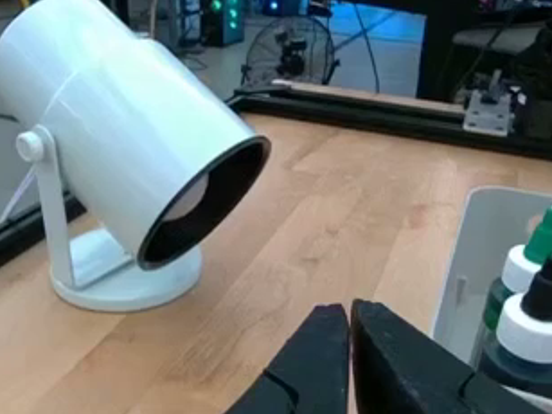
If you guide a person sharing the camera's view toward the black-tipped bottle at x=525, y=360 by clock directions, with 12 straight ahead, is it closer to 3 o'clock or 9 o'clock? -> 3 o'clock.
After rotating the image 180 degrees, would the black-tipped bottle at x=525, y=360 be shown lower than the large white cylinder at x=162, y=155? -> No.
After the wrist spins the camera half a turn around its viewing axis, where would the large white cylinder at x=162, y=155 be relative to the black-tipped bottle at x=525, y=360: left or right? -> Right.
